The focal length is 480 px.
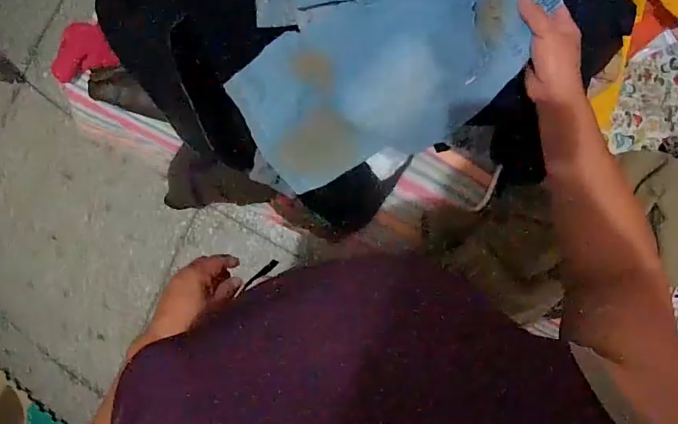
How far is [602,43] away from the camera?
518mm

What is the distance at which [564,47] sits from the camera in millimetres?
437

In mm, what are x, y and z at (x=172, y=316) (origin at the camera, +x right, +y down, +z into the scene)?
(-168, 108, 463)

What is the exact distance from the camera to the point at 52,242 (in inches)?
52.38

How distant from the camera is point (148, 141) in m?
0.87

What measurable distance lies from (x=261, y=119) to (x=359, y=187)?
0.20 meters

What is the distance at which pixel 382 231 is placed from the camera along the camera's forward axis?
837 millimetres

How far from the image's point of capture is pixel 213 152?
2.674 ft

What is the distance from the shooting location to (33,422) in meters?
1.33

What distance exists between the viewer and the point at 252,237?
134.0 cm

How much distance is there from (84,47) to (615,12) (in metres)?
0.86

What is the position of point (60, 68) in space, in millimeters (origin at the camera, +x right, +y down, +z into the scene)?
(-536, -253, 779)

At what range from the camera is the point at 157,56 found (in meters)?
0.74

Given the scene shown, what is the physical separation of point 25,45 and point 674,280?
190.7 centimetres

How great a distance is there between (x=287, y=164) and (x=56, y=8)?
3.897ft

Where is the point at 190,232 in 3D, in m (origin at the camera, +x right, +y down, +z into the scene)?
(-0.427, 0.066, 1.353)
